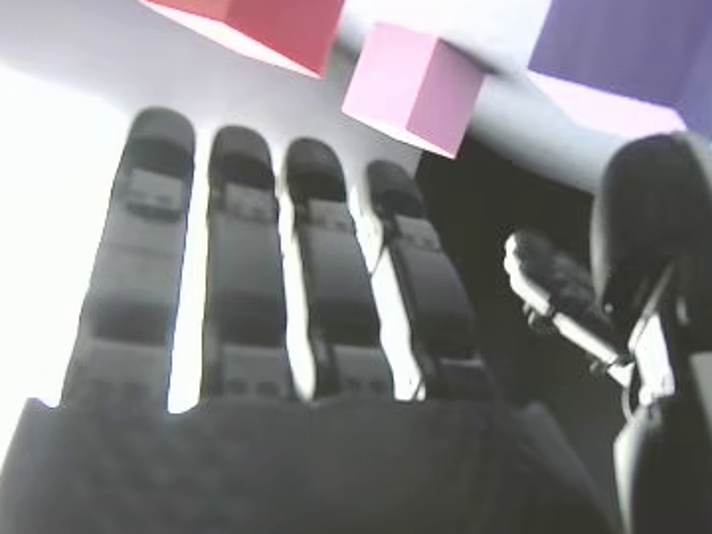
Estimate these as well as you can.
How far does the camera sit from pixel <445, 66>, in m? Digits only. 0.403
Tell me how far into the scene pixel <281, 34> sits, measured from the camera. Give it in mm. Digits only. 271
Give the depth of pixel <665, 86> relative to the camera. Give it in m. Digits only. 0.157
